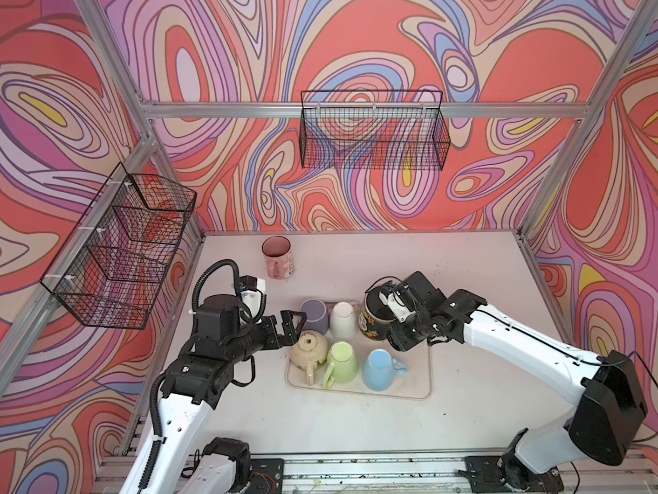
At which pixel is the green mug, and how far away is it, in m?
(342, 366), 0.825 m
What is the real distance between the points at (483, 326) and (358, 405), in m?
0.448
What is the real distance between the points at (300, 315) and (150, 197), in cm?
63.3
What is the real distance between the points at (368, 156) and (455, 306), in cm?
63.0
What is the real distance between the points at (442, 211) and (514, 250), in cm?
28.8
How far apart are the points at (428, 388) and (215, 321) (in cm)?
58.3
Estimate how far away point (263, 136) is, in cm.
99.2
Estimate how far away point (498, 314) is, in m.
0.548
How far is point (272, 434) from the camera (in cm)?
85.5
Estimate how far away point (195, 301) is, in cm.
53.2
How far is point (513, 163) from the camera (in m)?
1.065
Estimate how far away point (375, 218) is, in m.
1.231
